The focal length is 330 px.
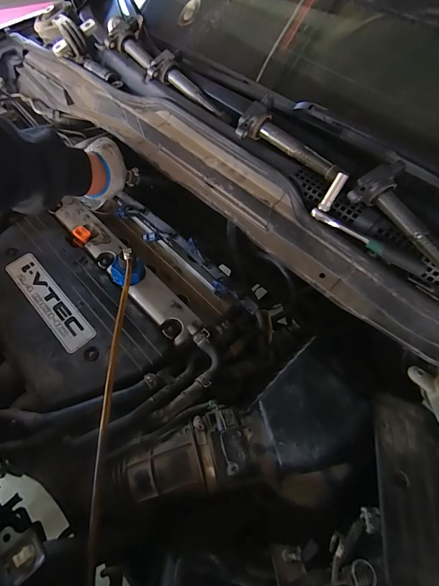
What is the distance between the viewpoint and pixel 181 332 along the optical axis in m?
0.551

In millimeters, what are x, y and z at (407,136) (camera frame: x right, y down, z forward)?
(261, -224, 478)

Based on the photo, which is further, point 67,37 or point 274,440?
point 67,37

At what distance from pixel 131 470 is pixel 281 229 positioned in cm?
39.2

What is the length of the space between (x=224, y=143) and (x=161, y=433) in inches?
16.67

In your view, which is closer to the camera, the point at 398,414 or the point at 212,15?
the point at 398,414

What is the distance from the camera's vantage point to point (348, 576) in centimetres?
37.3

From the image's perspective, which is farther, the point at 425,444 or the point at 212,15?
the point at 212,15

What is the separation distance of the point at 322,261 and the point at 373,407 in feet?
0.683

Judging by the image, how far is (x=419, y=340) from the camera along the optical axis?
1.533ft

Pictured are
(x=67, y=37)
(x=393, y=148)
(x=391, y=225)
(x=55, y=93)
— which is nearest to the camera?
(x=391, y=225)

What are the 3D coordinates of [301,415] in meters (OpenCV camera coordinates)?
(0.101, 0.154, 0.446)

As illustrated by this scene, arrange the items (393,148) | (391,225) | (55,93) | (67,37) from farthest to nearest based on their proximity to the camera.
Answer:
(55,93), (67,37), (393,148), (391,225)

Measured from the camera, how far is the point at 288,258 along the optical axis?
491mm

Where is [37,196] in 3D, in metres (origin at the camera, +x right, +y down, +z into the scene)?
(-0.231, -0.122, 0.381)

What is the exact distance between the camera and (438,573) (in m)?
0.375

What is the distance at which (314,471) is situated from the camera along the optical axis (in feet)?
1.487

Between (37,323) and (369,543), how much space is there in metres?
0.526

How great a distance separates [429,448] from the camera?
0.455 m

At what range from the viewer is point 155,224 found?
67.8 cm

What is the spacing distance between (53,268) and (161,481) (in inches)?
15.55

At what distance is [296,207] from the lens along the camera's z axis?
44.7 centimetres

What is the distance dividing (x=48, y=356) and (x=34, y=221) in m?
0.294
